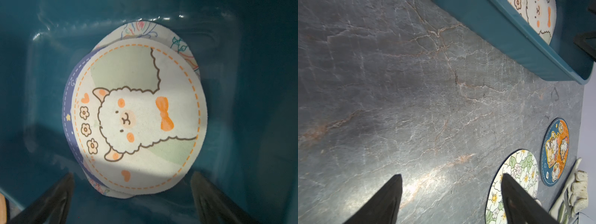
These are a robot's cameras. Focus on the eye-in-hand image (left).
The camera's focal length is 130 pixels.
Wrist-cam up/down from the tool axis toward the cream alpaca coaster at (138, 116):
up
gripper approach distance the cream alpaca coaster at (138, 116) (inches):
2.5
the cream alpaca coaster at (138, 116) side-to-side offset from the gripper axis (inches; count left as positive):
-0.3
